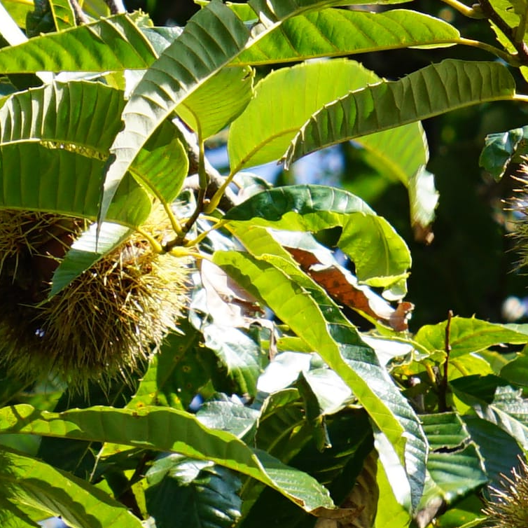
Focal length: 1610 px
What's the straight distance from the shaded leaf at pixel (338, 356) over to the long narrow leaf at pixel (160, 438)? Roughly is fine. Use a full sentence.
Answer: The straight-line distance between the shaded leaf at pixel (338, 356) and the long narrow leaf at pixel (160, 438) is 2 inches.
